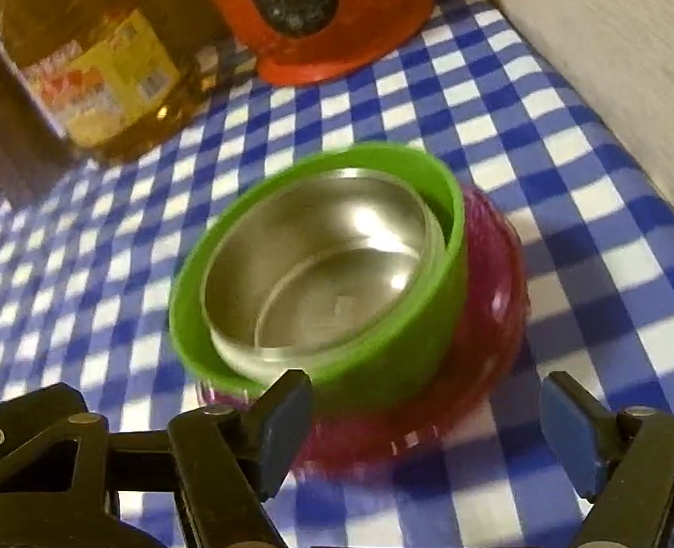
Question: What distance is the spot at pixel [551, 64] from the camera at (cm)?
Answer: About 47 centimeters from the camera.

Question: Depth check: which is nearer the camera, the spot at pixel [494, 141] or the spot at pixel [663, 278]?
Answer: The spot at pixel [663, 278] is in front.

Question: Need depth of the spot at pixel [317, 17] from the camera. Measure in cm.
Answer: Maybe 51 centimeters.

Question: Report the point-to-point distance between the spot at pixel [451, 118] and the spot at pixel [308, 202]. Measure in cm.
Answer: Straight line: 20 centimeters.

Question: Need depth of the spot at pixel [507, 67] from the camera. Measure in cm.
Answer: That's 47 centimeters.

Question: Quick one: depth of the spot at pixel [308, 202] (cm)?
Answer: Roughly 32 centimeters from the viewpoint.

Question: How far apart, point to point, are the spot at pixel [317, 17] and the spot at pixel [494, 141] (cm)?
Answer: That's roughly 21 centimeters.

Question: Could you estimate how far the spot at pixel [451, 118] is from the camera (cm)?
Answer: Approximately 46 centimeters.

